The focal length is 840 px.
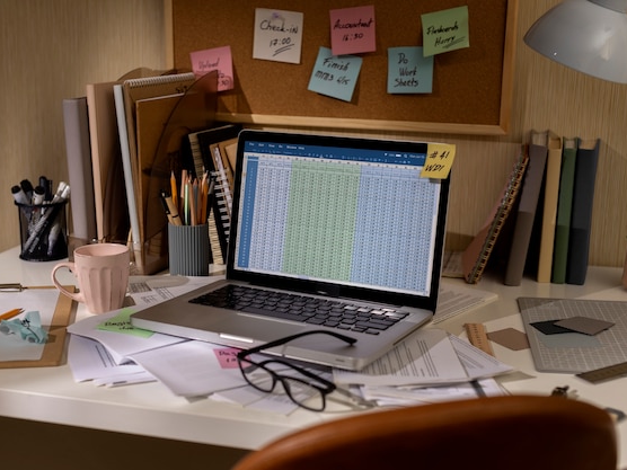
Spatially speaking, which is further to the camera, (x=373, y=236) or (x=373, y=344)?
(x=373, y=236)

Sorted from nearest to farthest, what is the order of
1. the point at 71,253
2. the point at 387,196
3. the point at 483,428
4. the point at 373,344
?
the point at 483,428 → the point at 373,344 → the point at 387,196 → the point at 71,253

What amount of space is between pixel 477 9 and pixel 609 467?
1.08 metres

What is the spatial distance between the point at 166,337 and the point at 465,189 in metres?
0.74

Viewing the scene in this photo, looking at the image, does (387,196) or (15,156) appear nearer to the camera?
(387,196)

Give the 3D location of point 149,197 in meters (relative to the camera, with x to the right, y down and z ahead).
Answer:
(-0.30, -0.07, 1.53)

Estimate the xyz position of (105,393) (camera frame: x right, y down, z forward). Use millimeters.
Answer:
(-255, 195, 1025)

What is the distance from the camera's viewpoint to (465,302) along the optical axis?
4.57ft

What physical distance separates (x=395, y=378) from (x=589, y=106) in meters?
0.80

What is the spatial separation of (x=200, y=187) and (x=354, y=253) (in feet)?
1.12

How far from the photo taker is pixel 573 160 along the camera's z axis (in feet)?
4.85

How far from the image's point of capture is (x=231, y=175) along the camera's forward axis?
1600 millimetres

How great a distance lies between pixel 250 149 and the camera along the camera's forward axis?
4.60ft

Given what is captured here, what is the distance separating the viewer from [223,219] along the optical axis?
158cm

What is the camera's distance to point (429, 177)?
4.24 feet

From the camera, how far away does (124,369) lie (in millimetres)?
1087

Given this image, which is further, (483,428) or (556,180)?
(556,180)

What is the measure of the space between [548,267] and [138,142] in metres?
0.77

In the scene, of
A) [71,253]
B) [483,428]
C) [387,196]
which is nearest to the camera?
[483,428]

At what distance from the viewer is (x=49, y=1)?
69.6 inches

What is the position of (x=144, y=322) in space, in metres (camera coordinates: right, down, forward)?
(-0.24, 0.13, 1.20)

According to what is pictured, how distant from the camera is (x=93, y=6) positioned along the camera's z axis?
1746mm

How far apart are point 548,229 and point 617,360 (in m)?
0.40
